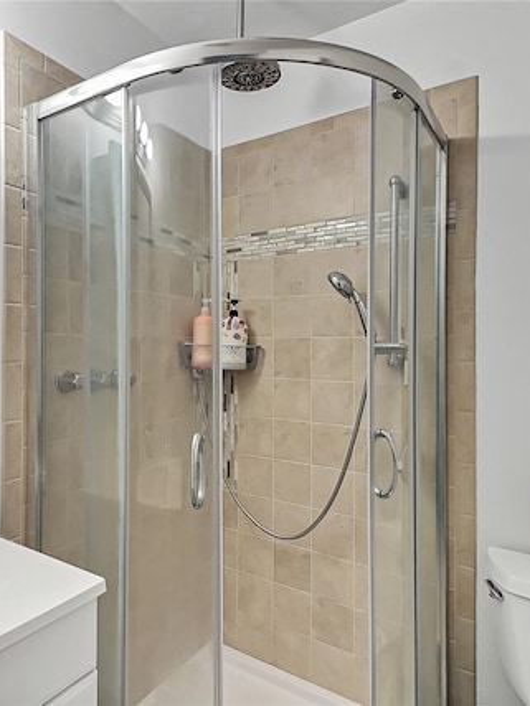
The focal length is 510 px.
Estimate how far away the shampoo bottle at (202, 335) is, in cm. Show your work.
Edges: (205, 299), (202, 370)
Actual size ≈ 17.3 cm
Apparent size = √((205 - 202)² + (370 - 299)²) = 71 px
Depth = focal length × actual size / apparent size = 510 × 17.3 / 71 = 124.3 cm
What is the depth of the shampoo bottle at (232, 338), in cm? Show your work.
Edges: (234, 298), (234, 370)
Actual size ≈ 29.3 cm
Apparent size = 370 - 298 = 72 px
Depth = focal length × actual size / apparent size = 510 × 29.3 / 72 = 207.5 cm
